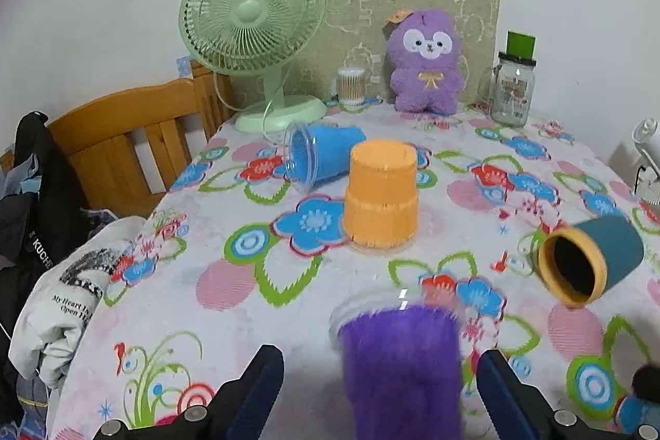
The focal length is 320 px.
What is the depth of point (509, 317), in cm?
22.5
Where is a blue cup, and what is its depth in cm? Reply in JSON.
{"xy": [322, 153], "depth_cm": 30.9}
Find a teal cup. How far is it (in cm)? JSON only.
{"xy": [589, 259], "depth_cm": 19.6}
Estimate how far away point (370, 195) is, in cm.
23.9
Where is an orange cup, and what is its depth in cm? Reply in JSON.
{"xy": [380, 199], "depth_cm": 24.0}
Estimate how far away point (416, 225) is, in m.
0.27
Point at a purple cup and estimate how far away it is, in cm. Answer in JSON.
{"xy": [403, 383], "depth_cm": 13.3}
